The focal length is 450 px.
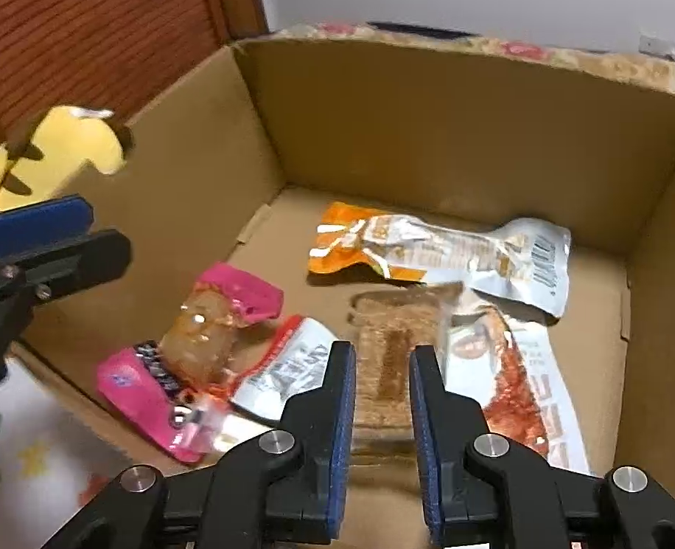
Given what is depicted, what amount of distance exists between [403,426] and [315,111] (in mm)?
205

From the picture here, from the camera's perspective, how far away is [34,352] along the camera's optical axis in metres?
0.193

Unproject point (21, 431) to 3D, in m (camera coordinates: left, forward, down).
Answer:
(0.220, 0.244, 0.112)

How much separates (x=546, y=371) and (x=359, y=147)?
18.4 cm

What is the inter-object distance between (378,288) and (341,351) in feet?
0.526

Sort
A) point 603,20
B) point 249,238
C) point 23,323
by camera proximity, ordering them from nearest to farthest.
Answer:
1. point 23,323
2. point 249,238
3. point 603,20

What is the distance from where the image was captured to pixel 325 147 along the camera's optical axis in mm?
307

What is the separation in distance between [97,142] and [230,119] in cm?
43.2

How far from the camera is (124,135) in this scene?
225mm

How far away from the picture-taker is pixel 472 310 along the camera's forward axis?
234mm

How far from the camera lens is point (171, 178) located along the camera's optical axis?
25.7 centimetres

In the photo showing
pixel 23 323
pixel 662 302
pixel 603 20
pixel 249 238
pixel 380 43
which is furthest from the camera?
pixel 603 20

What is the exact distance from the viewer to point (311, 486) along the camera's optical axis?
0.244ft

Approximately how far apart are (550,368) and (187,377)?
0.191m

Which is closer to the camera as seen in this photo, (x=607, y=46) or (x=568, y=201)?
(x=568, y=201)

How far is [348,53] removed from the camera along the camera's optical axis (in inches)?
9.66

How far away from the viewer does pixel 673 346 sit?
0.158 meters

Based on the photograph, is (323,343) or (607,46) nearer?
(323,343)

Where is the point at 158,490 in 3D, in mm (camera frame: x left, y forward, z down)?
(32, 70, 38)

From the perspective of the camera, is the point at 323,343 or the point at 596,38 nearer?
the point at 323,343

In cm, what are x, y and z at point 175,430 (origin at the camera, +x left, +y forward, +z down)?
(8.4, 21.3, 8.0)

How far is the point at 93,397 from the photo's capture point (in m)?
0.227

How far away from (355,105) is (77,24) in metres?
0.767
